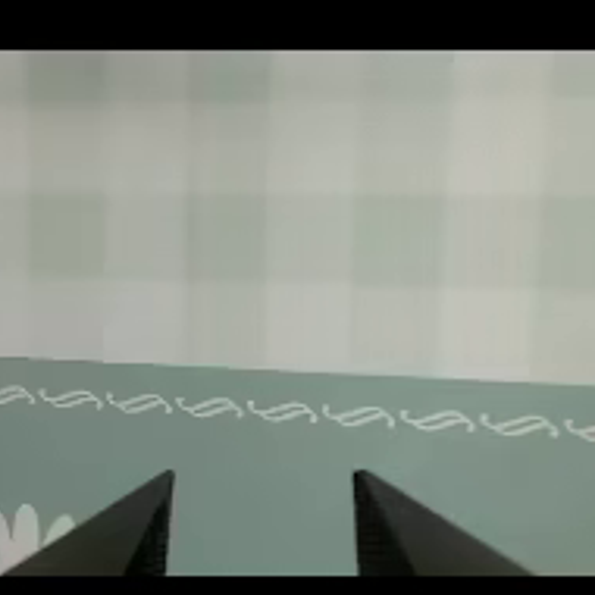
**Tell me the distance from the camera to the spot at pixel (255, 286).
1: 17.9 cm 2: 35.3 cm**
2

**Report the point-to-point distance between the spot at pixel (252, 283) and the spot at pixel (79, 126).
1: 11.7 cm 2: 6.8 cm**
1

**From this vantage point, how far off is the spot at pixel (252, 283)?
1: 49.9 cm 2: 35.3 cm 3: 70.7 cm 4: 24.9 cm**
2

**Estimate depth: the spot at pixel (79, 126).
1: 61.5 cm 2: 36.2 cm 3: 104.7 cm**
2

**From the camera, how far is the spot at pixel (255, 148)?
1: 63.1 cm 2: 35.2 cm**
2

**20 cm — is the spot at pixel (533, 292) closer than that to the camera?
1: Yes 2: No**
2

